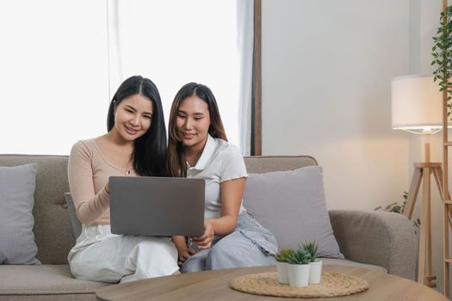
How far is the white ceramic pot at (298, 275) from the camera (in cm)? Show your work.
Edge pixels: (298, 264), (299, 287)
Real size ≈ 5.9 cm
Apparent size = √((299 − 298)² + (287 − 264)²) = 23 px
Focal length ≈ 680 px
Distance = focal length × real size / apparent size = 680 × 5.9 / 23 = 174.4 cm
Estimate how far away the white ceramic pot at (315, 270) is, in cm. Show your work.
Edge pixels: (316, 259), (315, 284)
Real size ≈ 6.4 cm
Apparent size = √((316 − 315)² + (284 − 259)²) = 25 px
Distance = focal length × real size / apparent size = 680 × 6.4 / 25 = 174.1 cm
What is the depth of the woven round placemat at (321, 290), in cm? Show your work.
Edge pixels: (229, 285), (368, 285)
Real size ≈ 35.4 cm
Apparent size = 368 − 229 = 139 px
Distance = focal length × real size / apparent size = 680 × 35.4 / 139 = 173.2 cm
